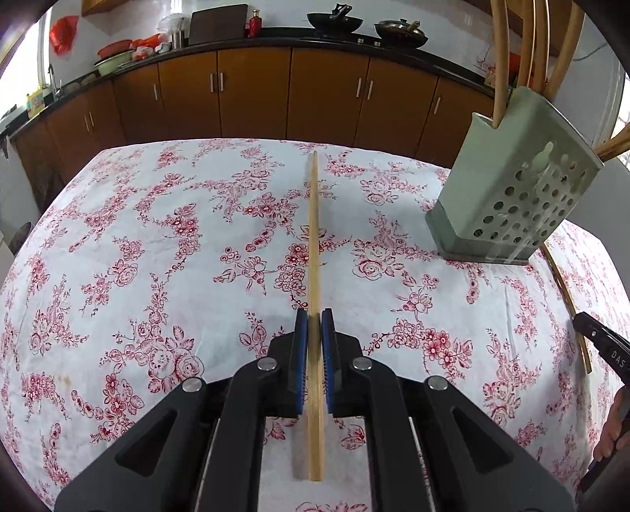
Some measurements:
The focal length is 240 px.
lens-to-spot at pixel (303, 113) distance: 109.9 centimetres.
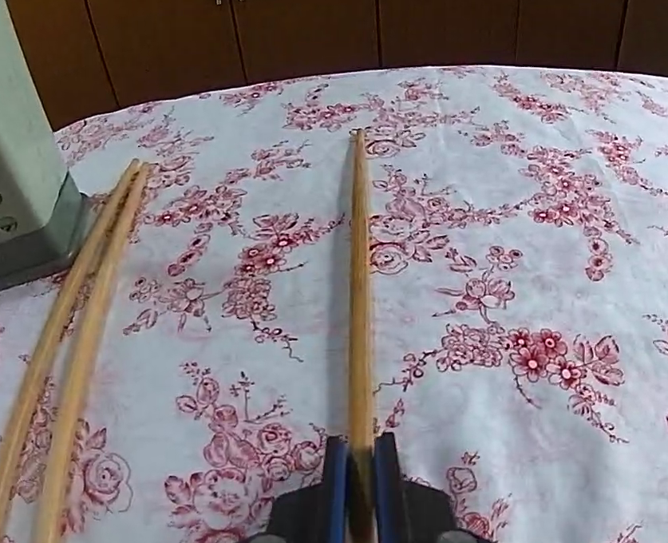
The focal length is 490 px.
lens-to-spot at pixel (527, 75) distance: 29.9 centimetres.
